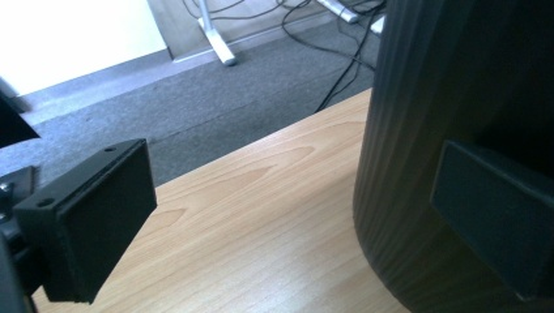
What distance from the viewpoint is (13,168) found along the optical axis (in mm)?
1114

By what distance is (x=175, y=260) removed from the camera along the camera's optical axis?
0.238 m

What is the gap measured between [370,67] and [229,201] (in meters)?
1.282

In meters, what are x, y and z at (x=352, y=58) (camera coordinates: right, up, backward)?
(0.381, 0.489, -1.407)

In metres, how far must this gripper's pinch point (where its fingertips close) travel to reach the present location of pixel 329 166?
0.179

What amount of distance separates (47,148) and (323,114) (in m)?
1.316

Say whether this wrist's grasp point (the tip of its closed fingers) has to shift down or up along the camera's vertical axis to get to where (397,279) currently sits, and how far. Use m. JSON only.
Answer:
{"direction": "down", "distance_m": 0.078}

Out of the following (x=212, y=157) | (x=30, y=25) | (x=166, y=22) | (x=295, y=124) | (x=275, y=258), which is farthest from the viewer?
(x=166, y=22)

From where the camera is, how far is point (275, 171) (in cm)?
28.7

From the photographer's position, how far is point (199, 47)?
155.2 cm

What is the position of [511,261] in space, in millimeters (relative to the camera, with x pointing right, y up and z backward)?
(52, -24, -62)

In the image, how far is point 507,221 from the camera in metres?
0.063

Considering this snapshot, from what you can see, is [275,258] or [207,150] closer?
[275,258]

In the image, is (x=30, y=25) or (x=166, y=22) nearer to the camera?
(x=30, y=25)

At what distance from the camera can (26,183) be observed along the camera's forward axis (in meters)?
1.045

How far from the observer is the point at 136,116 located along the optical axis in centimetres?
125.3

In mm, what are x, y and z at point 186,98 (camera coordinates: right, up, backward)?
(-413, 266, -1304)

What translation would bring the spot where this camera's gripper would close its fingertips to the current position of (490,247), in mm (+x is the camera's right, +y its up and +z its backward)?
(41, -15, 45)

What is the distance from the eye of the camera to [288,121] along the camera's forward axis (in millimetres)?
1173

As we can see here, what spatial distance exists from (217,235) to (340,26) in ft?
5.297

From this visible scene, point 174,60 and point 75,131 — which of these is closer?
point 75,131

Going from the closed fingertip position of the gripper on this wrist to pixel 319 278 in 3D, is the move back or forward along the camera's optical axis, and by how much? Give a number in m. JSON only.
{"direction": "forward", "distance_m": 0.110}

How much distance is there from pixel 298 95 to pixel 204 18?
766 millimetres

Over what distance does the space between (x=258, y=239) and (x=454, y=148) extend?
0.195 meters

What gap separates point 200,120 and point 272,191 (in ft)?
3.310

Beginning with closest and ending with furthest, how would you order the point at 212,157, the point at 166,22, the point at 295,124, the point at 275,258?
the point at 275,258, the point at 295,124, the point at 212,157, the point at 166,22

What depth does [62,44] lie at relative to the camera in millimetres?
1290
